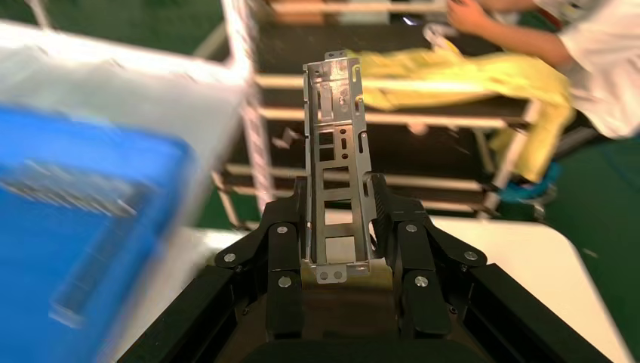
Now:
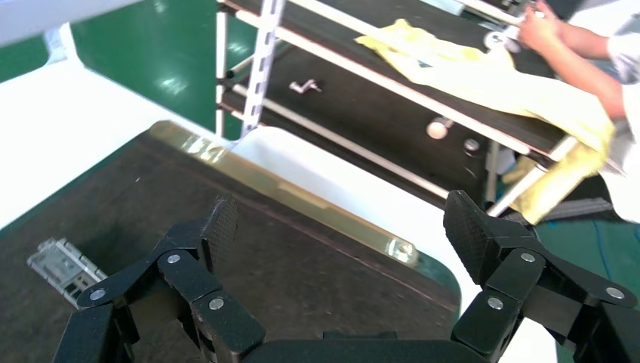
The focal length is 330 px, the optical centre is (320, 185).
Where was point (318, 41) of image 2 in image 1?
[286, 107]
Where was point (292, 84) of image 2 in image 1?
[274, 140]
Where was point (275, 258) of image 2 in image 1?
[344, 332]
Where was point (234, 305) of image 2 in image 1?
on the gripper
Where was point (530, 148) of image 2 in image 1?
[504, 120]
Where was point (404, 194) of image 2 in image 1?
hidden
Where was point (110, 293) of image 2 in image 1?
on the gripper
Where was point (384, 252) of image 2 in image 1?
hidden
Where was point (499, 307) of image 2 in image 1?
on the gripper
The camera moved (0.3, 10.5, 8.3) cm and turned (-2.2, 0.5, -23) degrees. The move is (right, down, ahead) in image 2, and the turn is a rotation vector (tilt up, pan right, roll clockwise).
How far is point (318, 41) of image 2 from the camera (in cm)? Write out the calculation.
In image 1: (286, 107)
Lens distortion: small
With the camera's turn undone = (286, 107) rotated by (2.2, -0.5, 23) degrees = (319, 86)
Parallax in y = 86 - 41 = 45 px
Pixels from centre = 86 - 185 = -99 px
Depth = (focal length * move down - pixels from centre * move ahead) / parallax = (330 * 10.5 - (-99) * 8.3) / 45 = (3465 - (-821.7)) / 45 = 4286.7 / 45 = 95.3 cm
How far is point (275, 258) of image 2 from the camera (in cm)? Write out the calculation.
In image 1: (344, 332)
Lens distortion: small
With the camera's turn undone = (344, 332) rotated by (2.2, -0.5, 23) degrees = (285, 315)
Parallax in y = 315 - 258 = 57 px
Pixels from centre = 315 - 185 = 130 px
Depth = (focal length * move down - pixels from centre * move ahead) / parallax = (330 * 10.5 - 130 * 8.3) / 57 = (3465 - 1079) / 57 = 2386 / 57 = 41.9 cm
